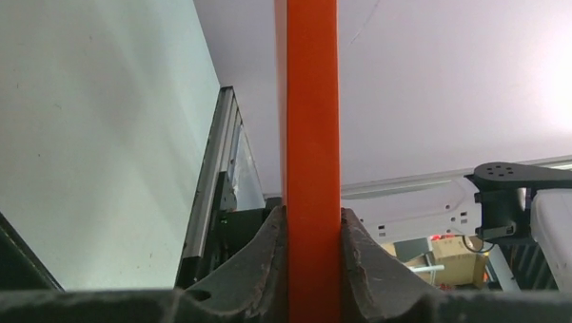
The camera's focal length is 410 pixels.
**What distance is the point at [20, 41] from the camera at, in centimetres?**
Depth: 24.2 cm.

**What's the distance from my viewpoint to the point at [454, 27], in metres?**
Estimated at 0.669 m.

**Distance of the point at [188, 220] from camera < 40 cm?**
no

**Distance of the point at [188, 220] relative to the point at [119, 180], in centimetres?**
Just about 15.7 cm.

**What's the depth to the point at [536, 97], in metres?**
Depth: 0.754 m.

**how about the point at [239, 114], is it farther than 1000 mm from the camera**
no

